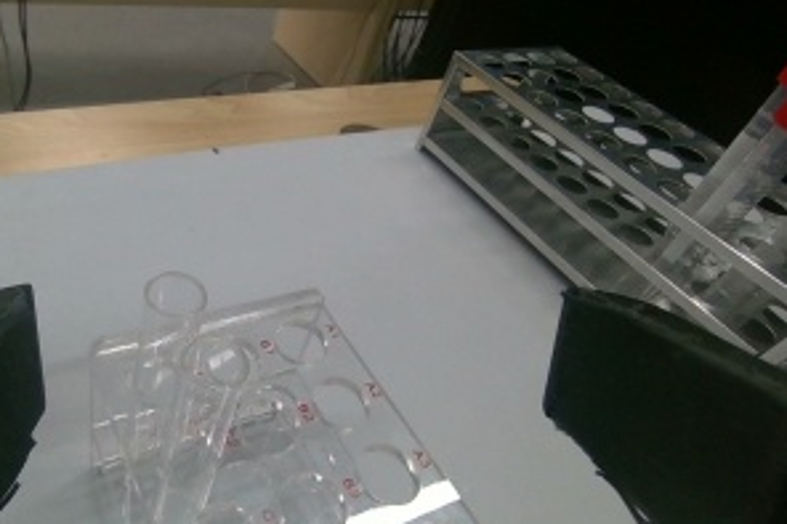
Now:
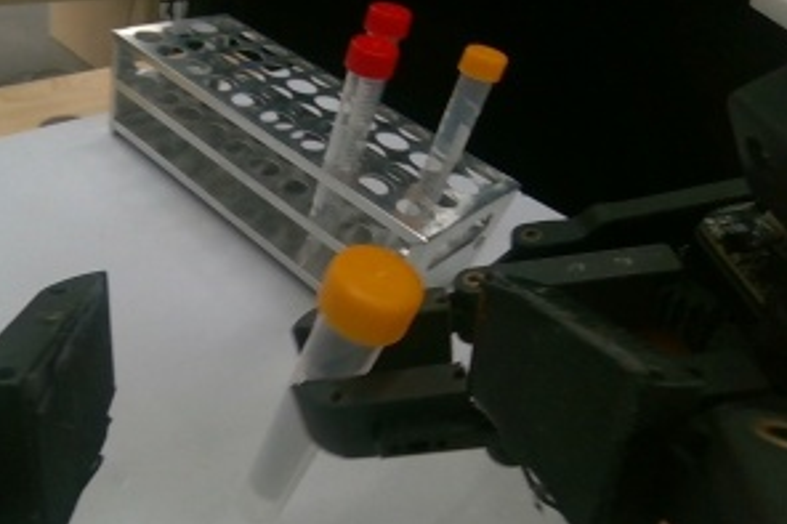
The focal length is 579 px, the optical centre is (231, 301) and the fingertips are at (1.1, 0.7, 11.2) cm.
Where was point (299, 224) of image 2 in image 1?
[643, 276]
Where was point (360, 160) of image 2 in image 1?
[723, 222]
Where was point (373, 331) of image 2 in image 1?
out of view
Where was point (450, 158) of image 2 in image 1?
out of view
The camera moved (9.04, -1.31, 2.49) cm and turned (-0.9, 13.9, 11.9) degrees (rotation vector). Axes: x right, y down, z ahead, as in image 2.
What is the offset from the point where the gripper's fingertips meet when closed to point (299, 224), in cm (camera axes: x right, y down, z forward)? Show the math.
Match in image 1: (643, 276)
Lens distortion: small
With the camera's turn undone = (643, 276) rotated by (0.9, -13.9, -11.9) degrees = (448, 210)
Shift in x = 448 − 299 = 149 px
Pixels from centre = 448 − 231 = 217 px
Depth = (focal length × move right − pixels from centre × move ahead) / shift = (579 × 9.04 − 217 × 2.49) / 149 = (5234.16 − 540.33) / 149 = 4693.83 / 149 = 31.5 cm
Right of the camera = (x − centre x) × depth / focal length = (299 − 231) × 31.5 / 579 = 3.7 cm
Down from the camera = (y − centre y) × depth / focal length = (224 − 301) × 31.5 / 579 = -4.2 cm
Offset = (right, down, depth) − fingertips = (3.7, -4.2, 31.5) − (1.1, 0.7, 11.2) = (2.6, -4.9, 20.3) cm
Between the fingers? no
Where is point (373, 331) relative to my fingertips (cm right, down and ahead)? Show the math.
Match in image 1: out of view, so can't triangulate
Depth ≈ 11.9 cm
Right of the camera = (x − centre x) × depth / focal length = (373 − 231) × 11.9 / 579 = 2.9 cm
Down from the camera = (y − centre y) × depth / focal length = (331 − 301) × 11.9 / 579 = 0.6 cm
Offset = (right, down, depth) − fingertips = (2.9, 0.6, 11.9) − (1.1, 0.7, 11.2) = (1.8, -0.1, 0.7) cm
Between the fingers? maybe
